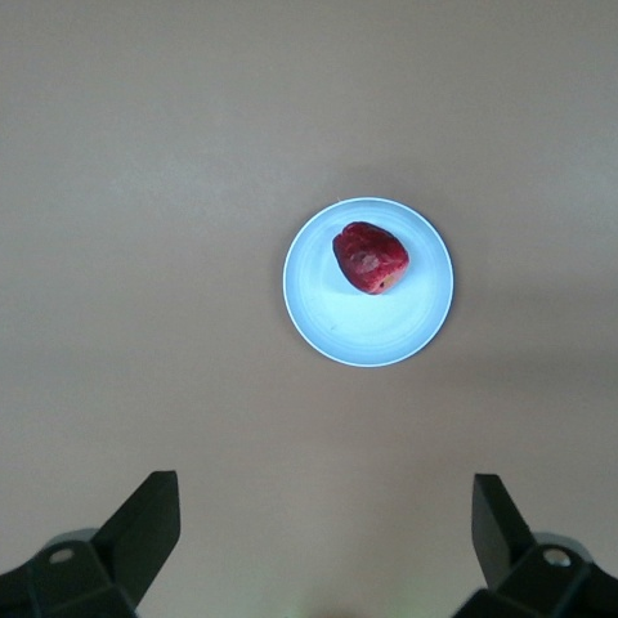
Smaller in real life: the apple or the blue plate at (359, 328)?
The apple.
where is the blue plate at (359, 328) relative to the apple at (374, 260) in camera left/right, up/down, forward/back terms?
1.5 cm left, 7.5 cm down, 7.9 cm forward.
